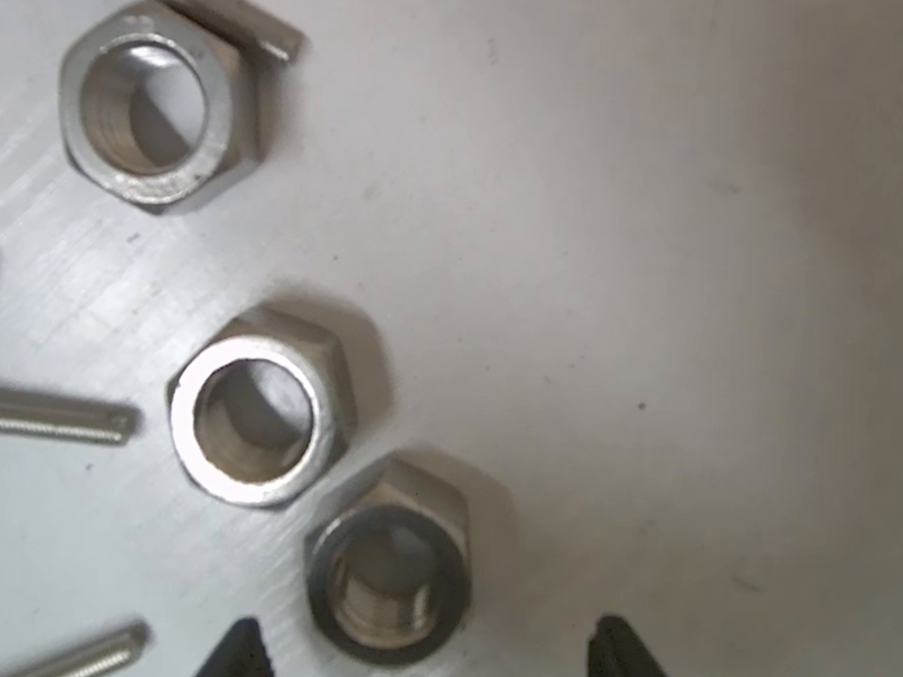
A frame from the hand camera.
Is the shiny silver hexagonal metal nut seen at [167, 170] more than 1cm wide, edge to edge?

yes

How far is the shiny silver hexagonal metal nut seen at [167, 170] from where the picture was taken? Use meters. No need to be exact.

Looking through the camera, the shiny silver hexagonal metal nut seen at [167, 170] is about 0.09m away.

